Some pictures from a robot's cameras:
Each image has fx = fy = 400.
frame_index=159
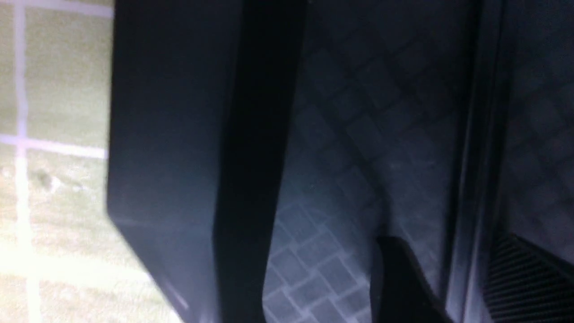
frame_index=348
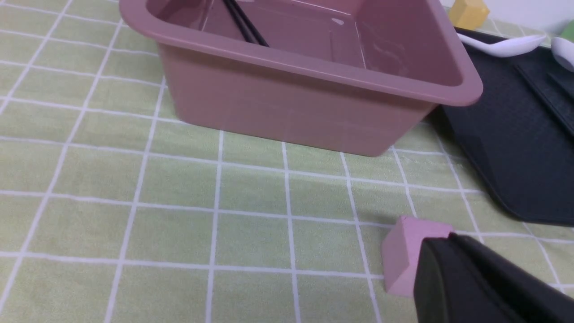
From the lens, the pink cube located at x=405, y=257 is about 22.6 centimeters away.
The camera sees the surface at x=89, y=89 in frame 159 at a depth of 11.9 centimeters.
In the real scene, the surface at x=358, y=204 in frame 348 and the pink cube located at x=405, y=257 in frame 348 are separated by 6.6 centimeters, point to point.
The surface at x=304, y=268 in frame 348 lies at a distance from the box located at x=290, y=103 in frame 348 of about 10.5 centimeters.
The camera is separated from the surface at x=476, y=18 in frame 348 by 53.3 centimeters.
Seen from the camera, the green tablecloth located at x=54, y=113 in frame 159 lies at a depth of 12.1 centimeters.
